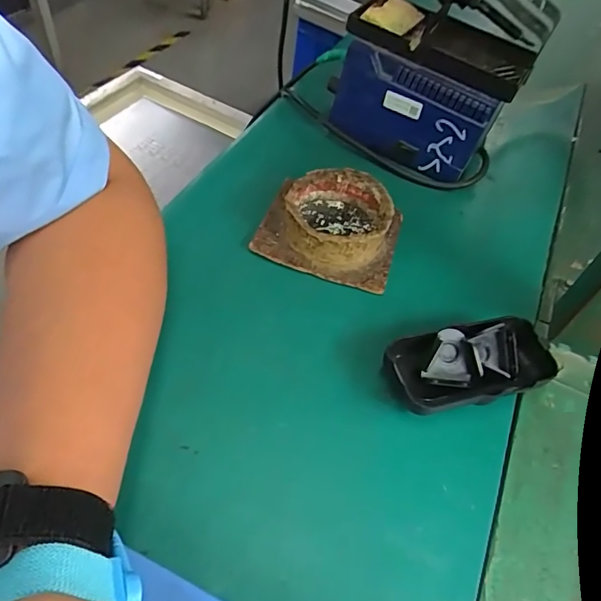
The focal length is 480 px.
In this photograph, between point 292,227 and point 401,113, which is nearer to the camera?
point 292,227

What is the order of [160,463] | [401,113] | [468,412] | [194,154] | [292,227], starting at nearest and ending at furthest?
[160,463] < [468,412] < [292,227] < [401,113] < [194,154]

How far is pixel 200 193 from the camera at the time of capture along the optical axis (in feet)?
1.429

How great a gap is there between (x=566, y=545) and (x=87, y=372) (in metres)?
0.275

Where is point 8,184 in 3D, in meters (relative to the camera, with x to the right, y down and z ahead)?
(-0.142, -0.057, 0.234)

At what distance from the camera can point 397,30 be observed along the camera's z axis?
1.415 feet

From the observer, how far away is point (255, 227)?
39.5 centimetres

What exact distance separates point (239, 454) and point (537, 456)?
0.187 metres

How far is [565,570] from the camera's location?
26.3 centimetres

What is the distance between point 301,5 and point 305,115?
1.101 metres

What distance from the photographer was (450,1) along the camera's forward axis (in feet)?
1.337

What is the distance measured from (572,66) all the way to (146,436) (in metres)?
0.532

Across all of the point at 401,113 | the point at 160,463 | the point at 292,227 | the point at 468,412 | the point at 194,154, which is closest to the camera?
the point at 160,463

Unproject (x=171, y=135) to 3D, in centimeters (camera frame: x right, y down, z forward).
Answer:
(-23.6, -30.3, 88.1)

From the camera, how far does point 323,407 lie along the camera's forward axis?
312 mm

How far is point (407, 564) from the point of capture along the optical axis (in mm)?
259

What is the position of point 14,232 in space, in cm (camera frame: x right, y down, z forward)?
(-15.4, -3.7, 25.8)

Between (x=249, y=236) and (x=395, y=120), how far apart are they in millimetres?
184

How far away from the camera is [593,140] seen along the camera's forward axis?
1.750 feet

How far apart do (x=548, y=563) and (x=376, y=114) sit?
0.379 meters

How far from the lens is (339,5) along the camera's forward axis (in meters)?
1.378

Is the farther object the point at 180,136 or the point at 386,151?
the point at 180,136

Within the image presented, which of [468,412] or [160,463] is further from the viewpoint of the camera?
[468,412]
